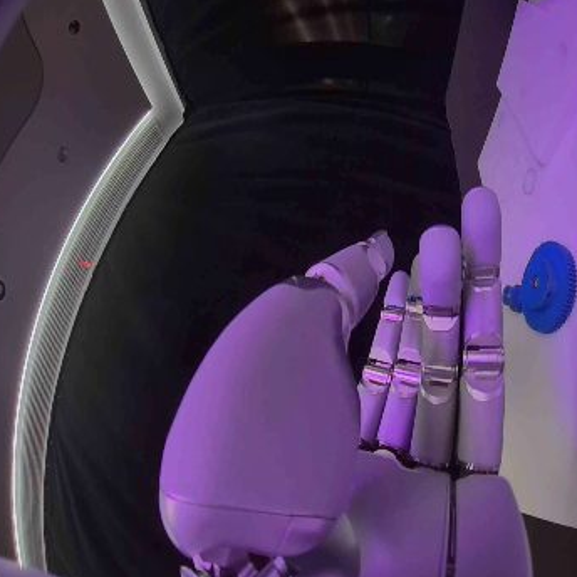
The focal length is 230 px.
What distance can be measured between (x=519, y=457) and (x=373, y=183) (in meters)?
0.768

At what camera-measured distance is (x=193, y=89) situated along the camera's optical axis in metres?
1.412

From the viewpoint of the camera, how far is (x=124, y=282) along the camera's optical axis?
0.932 metres

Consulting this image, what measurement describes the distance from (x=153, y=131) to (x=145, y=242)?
82.5 centimetres

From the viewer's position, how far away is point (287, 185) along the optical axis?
84.5 centimetres

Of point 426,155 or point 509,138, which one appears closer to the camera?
point 509,138

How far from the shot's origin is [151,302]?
2.725 ft

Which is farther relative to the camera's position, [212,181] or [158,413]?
[212,181]

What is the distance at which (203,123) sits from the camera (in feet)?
4.261

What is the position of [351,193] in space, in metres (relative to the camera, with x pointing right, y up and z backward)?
(0.210, 0.267, -0.749)

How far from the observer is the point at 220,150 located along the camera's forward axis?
1.089m

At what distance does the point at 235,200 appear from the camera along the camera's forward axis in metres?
0.894

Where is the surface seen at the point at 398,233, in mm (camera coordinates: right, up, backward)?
(333, 141, -643)

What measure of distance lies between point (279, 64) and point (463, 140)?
1252 mm

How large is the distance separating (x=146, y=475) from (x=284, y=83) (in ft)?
5.375

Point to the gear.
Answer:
(547,287)

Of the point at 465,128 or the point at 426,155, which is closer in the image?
the point at 465,128

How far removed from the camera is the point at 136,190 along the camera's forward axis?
1.243 metres
